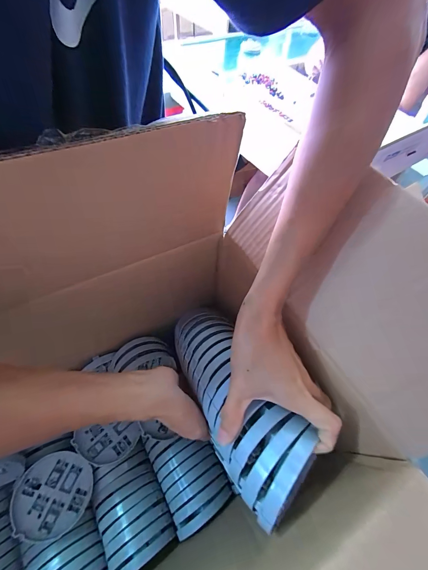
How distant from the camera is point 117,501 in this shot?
399mm

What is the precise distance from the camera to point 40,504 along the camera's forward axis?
371mm

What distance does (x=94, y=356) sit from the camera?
1.338 ft

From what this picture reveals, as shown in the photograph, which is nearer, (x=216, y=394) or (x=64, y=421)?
(x=64, y=421)

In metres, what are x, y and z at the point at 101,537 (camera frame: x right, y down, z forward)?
(-0.179, 0.400, 0.390)

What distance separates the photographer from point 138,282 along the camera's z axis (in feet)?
1.142

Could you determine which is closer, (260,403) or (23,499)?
(260,403)

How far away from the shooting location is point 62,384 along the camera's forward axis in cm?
23.2

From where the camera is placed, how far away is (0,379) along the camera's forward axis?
20.0 cm

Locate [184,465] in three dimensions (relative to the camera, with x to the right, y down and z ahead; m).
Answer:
(-0.050, 0.311, 0.425)

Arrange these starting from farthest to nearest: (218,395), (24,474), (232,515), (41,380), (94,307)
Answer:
(232,515) > (24,474) > (94,307) > (218,395) > (41,380)

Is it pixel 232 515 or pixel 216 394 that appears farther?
pixel 232 515

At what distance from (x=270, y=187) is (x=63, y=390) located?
0.977 feet

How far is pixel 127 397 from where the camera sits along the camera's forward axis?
0.851ft

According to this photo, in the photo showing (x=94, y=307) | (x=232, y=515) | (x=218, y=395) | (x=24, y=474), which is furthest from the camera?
(x=232, y=515)

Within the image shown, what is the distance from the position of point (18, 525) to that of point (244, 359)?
0.427m

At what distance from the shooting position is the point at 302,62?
3.880ft

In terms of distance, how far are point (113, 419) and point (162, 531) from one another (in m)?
0.293

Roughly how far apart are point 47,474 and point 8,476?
0.076 metres

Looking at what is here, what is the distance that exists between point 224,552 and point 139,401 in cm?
38.4

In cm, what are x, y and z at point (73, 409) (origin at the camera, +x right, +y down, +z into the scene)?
(-13.1, 11.7, 23.0)

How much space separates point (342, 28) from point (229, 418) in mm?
318

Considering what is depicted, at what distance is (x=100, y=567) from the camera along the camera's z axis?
36.8cm
